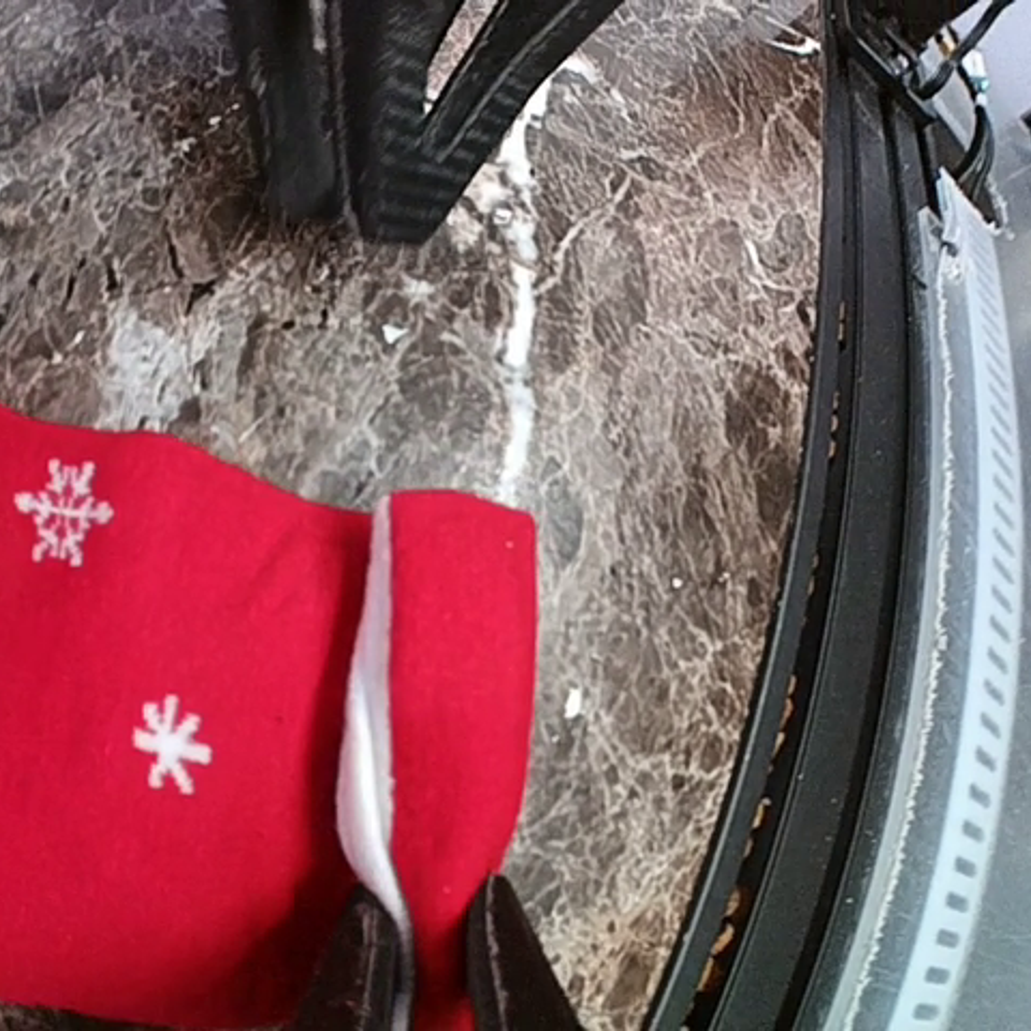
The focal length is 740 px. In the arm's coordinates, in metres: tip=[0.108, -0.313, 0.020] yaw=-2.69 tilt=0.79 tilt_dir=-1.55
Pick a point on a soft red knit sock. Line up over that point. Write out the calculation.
Soft red knit sock: at (61, 709)
Where the gripper would land: (429, 902)
Error right in the picture ≈ -0.049 m
Error up in the picture ≈ 0.026 m
Picture right, in the arm's axes = (cos(yaw), sin(yaw)) = (cos(-2.69), sin(-2.69)) = (-0.900, -0.436)
Picture up, in the arm's axes = (-sin(yaw), cos(yaw)) = (0.436, -0.900)
Move = error right · picture right + error up · picture up = -0.049 · (-0.900, -0.436) + 0.026 · (0.436, -0.900) = (0.055, -0.002) m
Target = tip + move = (0.108, -0.313) + (0.055, -0.002) = (0.163, -0.315) m
Distance to move = √(0.055² + (-0.002)²) = 0.055 m
Lined up already (within 0.02 m)? 0.055 ≥ 0.02, so no
